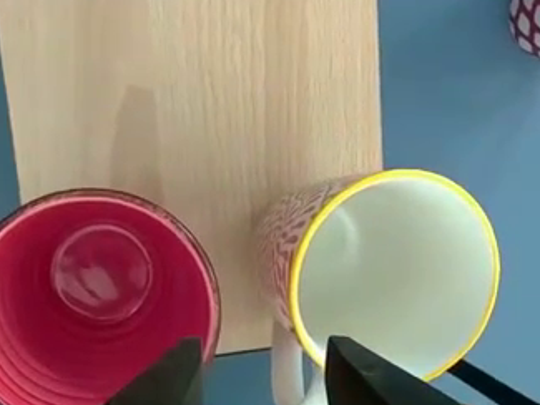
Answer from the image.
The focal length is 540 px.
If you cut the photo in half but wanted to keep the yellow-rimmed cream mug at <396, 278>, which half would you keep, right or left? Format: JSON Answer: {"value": "right"}
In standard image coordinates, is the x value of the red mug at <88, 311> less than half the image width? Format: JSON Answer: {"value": "yes"}
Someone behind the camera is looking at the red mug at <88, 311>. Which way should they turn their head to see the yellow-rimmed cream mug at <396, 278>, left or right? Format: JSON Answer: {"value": "right"}
